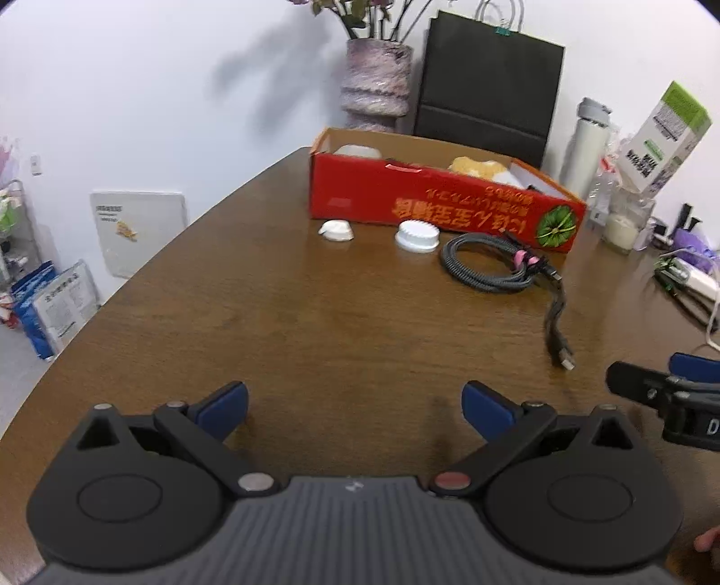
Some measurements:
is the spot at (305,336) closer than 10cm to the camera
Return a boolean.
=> False
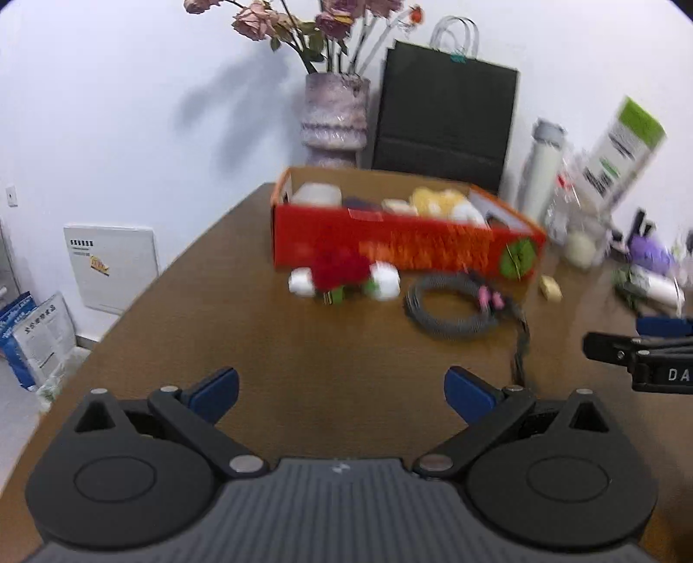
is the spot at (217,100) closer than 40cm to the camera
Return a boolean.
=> False
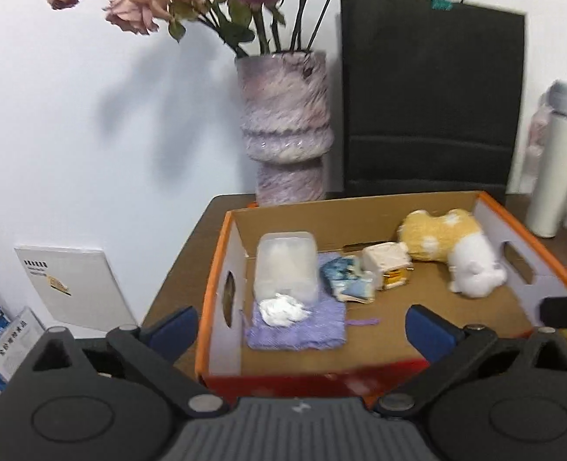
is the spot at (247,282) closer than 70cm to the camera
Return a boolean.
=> True
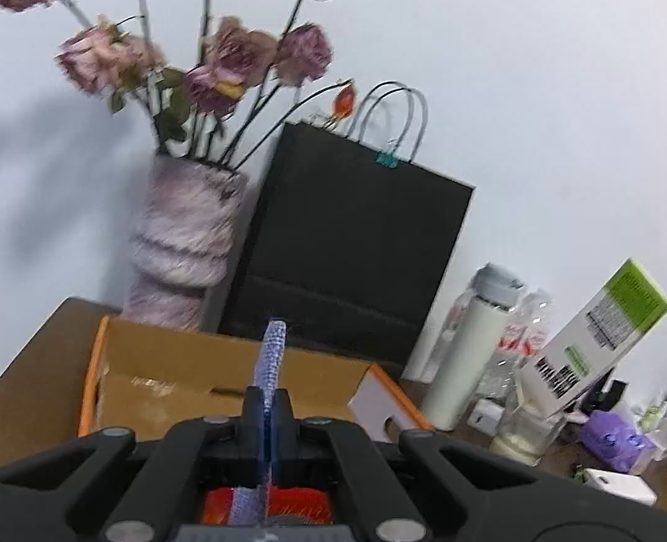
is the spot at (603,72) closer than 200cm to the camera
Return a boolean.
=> True
